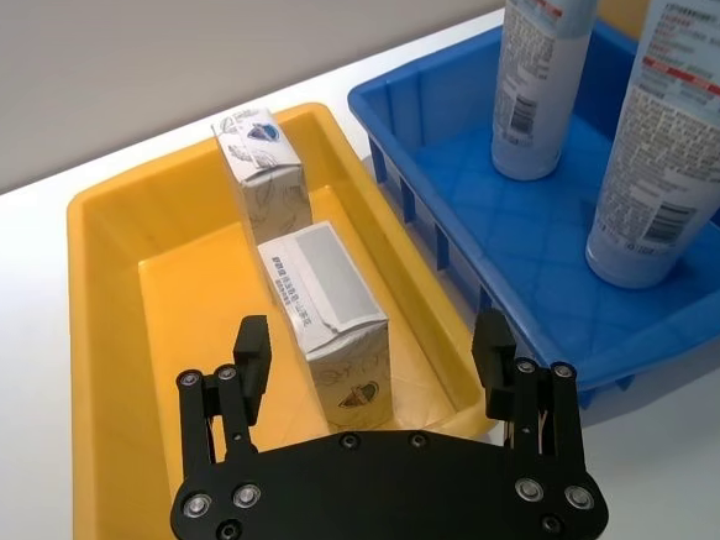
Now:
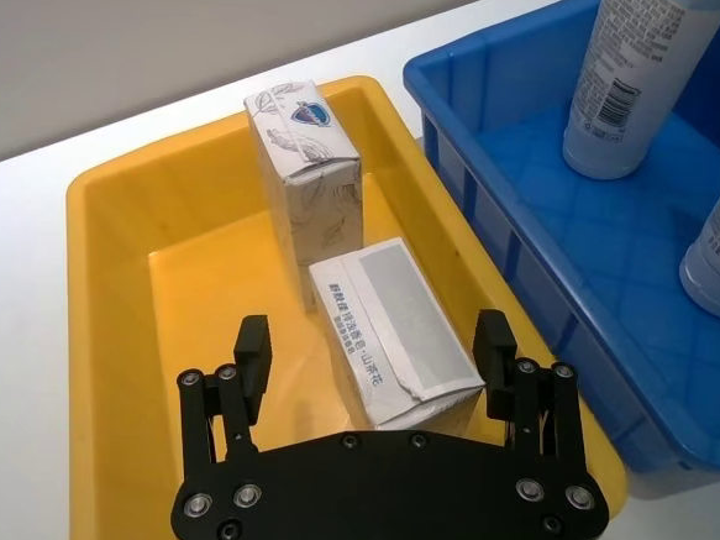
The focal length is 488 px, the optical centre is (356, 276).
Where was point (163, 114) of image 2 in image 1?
[149, 145]
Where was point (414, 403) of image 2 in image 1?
[333, 335]
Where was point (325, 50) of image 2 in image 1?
[291, 84]
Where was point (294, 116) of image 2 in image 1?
[250, 135]
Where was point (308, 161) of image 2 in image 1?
[259, 167]
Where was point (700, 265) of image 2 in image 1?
[596, 242]
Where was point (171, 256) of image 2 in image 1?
[157, 264]
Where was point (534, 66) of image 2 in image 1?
[461, 88]
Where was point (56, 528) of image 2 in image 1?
[60, 493]
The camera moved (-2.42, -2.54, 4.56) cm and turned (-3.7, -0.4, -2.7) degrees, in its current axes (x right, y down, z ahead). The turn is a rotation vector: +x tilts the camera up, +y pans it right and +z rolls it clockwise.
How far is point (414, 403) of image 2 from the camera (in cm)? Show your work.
Match in image 1: (333, 335)
Lens distortion: small
Corrected for the turn = (333, 335) rotated by (3.7, 0.4, 2.7) degrees = (335, 302)
Parallax in y = 302 - 403 = -101 px
Pixels from centre = 302 - 276 = 26 px
Depth = (focal length * move down - pixels from centre * move ahead) / parallax = (488 * (-2.54) - 26 * 4.56) / (-101) = (-1239.52 - 118.56) / (-101) = -1358.08 / (-101) = 13.4 cm
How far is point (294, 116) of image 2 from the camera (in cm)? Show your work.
Match in image 1: (250, 135)
Lens distortion: small
Corrected for the turn = (250, 135) rotated by (3.7, 0.4, 2.7) degrees = (259, 95)
Parallax in x = 259 - 294 = -35 px
Pixels from centre = 259 - 356 = -97 px
Depth = (focal length * move right - pixels from centre * move ahead) / parallax = (488 * (-2.42) - (-97) * 4.56) / (-35) = (-1180.96 - (-442.32)) / (-35) = -738.64 / (-35) = 21.1 cm
